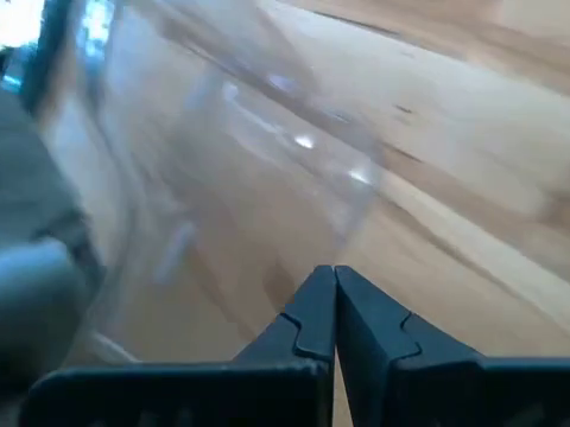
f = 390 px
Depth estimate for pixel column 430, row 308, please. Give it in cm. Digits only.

12.0

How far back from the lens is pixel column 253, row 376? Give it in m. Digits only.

0.034

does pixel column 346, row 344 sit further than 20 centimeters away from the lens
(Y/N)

N

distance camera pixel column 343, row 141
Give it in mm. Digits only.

157

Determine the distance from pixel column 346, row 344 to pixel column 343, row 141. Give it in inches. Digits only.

3.7

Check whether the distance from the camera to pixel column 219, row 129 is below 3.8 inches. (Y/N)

N

